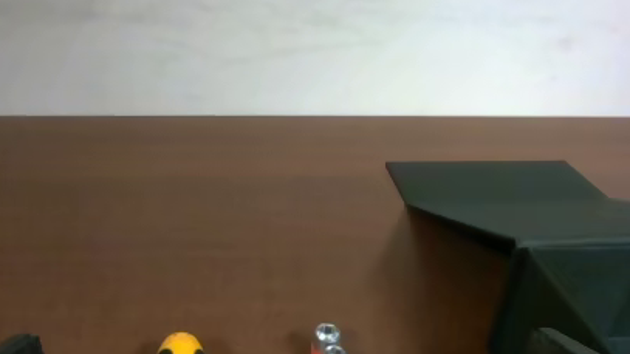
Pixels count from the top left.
<question>How far away does the surface at [215, 167] sit from the point where this was shot? (in cm) Tell me briefly.</question>
<answer>52.0 centimeters.</answer>
<question>How far away does the surface at [475, 297] sit from the point where this was shot? (in cm) Tell me briefly.</question>
<answer>37.6 centimeters.</answer>
<question>How far away does the surface at [243, 255] sit from the point where this was shot? (in cm) Tell me briefly.</question>
<answer>39.9 centimeters.</answer>
<question>How far away does the surface at [280, 144] sit from the point where this was shot? (in cm) Tell me briefly.</question>
<answer>57.6 centimeters.</answer>
<question>How far away does the surface at [110, 146] sit from the point where this was shot? (in cm) Tell me briefly.</question>
<answer>54.3 centimeters.</answer>
<question>How far away does the surface at [581, 76] sit from the point where this was shot? (in cm) Tell me briefly.</question>
<answer>67.0 centimeters.</answer>
<question>Compute the depth of the surface at [249, 186] in camera coordinates. (in cm) Tell me briefly.</question>
<answer>Looks like 49.1 centimeters.</answer>
